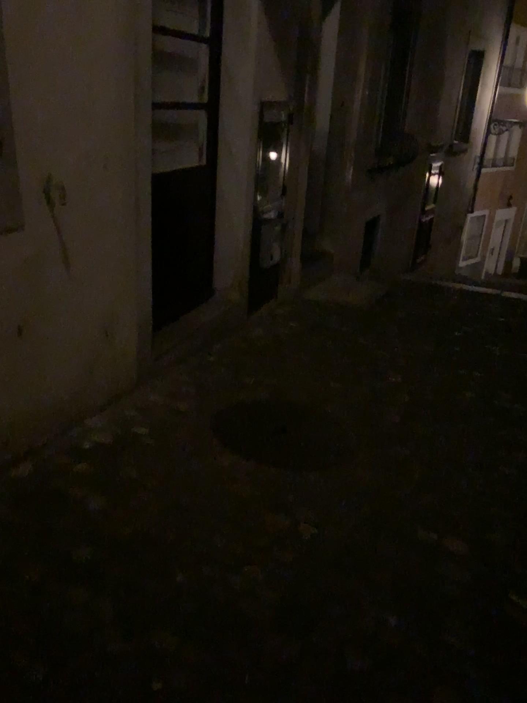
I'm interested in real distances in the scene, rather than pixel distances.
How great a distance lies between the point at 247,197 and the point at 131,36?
5.00ft

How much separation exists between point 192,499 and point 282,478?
42 cm

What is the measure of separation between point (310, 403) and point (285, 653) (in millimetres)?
1687

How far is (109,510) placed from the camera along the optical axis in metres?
2.04

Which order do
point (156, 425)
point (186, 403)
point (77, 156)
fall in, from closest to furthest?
point (77, 156) < point (156, 425) < point (186, 403)

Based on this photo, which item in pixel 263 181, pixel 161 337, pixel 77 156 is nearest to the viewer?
pixel 77 156

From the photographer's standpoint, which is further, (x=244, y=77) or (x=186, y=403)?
(x=244, y=77)

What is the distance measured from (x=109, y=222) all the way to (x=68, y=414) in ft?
2.81

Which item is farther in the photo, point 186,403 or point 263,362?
point 263,362

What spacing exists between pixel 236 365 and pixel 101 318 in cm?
109

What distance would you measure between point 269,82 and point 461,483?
9.46 ft

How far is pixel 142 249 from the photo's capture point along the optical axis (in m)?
2.84

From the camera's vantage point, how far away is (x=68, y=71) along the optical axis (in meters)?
2.10

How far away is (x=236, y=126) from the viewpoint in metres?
3.69

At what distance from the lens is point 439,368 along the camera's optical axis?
3.92 m

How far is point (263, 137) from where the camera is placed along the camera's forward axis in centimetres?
414

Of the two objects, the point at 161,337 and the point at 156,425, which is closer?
the point at 156,425

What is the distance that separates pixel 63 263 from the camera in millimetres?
2273

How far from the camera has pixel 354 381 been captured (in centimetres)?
353

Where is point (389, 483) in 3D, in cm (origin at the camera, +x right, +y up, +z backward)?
(54, -59, -244)

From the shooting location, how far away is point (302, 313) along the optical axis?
484 cm

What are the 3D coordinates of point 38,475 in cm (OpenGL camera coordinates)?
(-84, -49, -219)

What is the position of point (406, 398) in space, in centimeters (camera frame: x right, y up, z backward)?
(83, -31, -336)
